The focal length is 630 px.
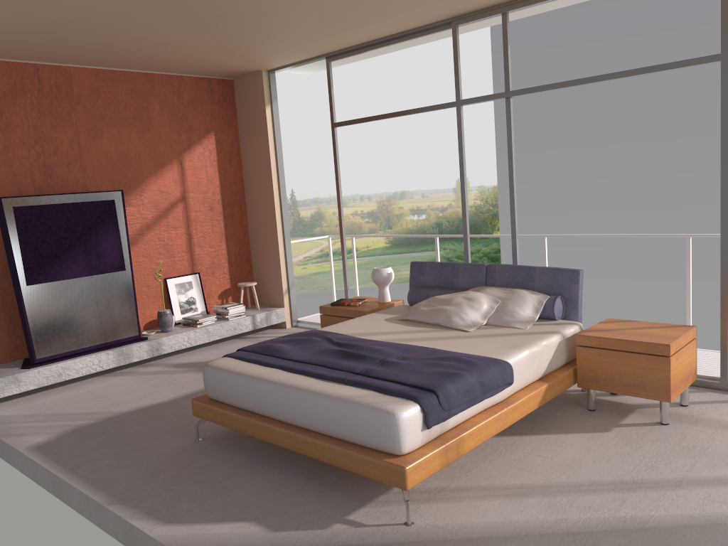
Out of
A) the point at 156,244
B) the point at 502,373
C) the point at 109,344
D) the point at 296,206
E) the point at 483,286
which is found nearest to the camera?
the point at 502,373

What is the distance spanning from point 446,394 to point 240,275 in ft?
16.8

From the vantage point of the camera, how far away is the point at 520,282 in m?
5.20

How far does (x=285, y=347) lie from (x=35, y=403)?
8.94 feet

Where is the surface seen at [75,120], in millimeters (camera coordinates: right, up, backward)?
(-2979, 1576, -6516)

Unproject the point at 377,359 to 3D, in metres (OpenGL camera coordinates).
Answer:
(0.09, -0.54, -3.96)

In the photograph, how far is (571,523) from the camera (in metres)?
3.08

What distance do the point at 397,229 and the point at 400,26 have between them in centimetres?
1926

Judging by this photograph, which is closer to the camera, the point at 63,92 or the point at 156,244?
the point at 63,92

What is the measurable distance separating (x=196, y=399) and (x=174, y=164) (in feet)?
12.3

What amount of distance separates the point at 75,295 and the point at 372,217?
63.1ft

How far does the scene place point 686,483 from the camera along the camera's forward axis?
11.1 ft

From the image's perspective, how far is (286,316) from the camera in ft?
26.0

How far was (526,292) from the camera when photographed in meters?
4.95

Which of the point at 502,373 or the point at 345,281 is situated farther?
the point at 345,281

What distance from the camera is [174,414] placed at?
200 inches

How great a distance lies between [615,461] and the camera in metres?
3.70

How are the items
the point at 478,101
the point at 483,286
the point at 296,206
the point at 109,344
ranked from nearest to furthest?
the point at 483,286 → the point at 478,101 → the point at 109,344 → the point at 296,206

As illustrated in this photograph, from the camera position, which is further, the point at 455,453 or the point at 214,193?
the point at 214,193

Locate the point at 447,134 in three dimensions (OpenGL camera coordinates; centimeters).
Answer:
(331, 547, -2494)

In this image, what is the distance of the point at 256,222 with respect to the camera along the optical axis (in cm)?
803

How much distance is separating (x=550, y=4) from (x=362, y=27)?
1.69m

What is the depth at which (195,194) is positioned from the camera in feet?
24.8
